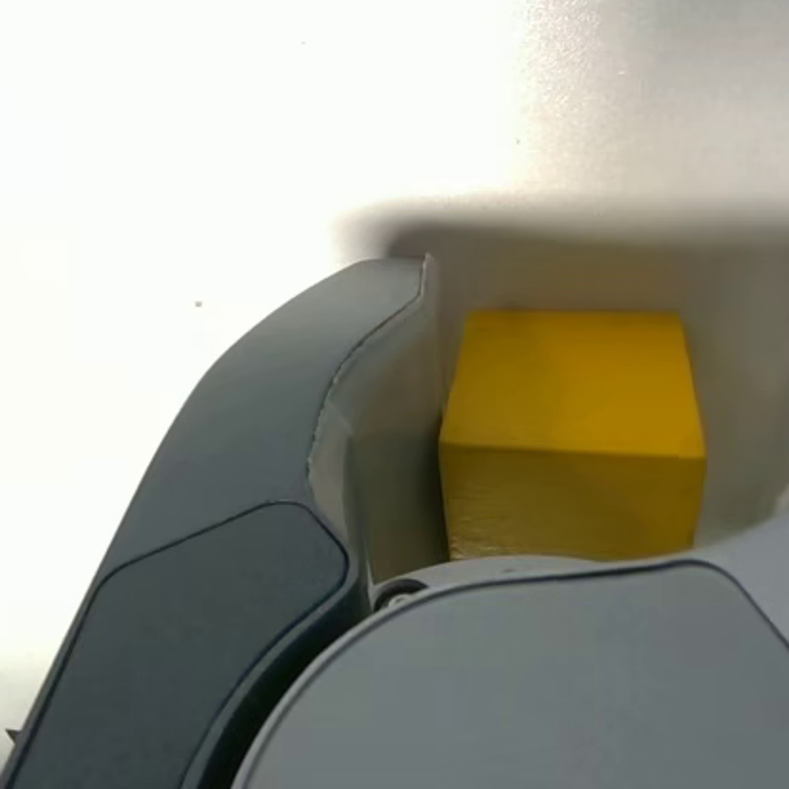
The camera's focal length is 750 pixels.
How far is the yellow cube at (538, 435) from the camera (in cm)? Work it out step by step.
Physical span ~ 4.0 cm
Opposite edges: (441, 435), (704, 435)
Span in pixels = 704 - 441 = 263 px
Depth = focal length * physical span / span in pixels = 750 * 4.0 / 263 = 11.4 cm
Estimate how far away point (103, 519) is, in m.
0.208
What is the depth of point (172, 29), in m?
0.125
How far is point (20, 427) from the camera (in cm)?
19.2
